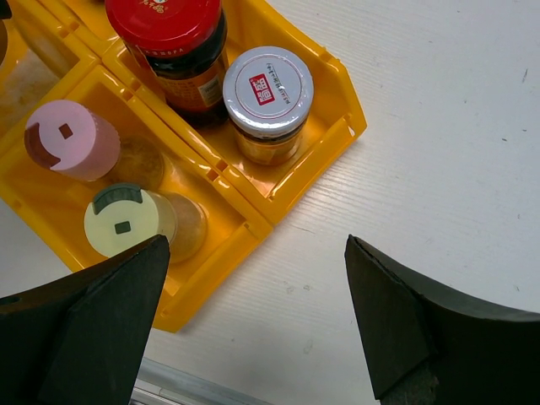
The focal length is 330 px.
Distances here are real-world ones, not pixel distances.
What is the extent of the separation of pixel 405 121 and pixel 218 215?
19.9 centimetres

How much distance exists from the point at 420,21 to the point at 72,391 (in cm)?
39.2

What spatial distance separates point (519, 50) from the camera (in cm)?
32.2

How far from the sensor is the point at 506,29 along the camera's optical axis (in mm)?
324

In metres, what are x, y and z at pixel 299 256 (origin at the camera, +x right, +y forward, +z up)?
(0.027, 0.304, -0.044)

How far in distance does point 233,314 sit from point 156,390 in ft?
0.313

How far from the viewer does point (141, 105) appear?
24.1 cm

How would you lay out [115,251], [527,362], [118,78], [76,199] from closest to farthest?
[527,362] → [115,251] → [118,78] → [76,199]

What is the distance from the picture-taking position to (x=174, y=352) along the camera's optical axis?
0.296 m

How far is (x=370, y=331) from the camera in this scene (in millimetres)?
112

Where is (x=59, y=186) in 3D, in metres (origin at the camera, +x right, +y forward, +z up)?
(-0.179, 0.279, 0.018)

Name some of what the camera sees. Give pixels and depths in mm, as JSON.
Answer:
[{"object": "red-capped jar", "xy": [169, 25], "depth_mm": 183}, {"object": "bare bench", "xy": [440, 126], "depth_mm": 315}]

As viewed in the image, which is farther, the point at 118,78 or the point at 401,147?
the point at 401,147

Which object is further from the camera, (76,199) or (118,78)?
(76,199)

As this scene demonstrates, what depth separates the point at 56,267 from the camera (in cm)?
30.5

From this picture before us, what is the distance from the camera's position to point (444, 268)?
0.983 feet

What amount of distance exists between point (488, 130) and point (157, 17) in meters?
0.304

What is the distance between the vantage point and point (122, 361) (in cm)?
10.5
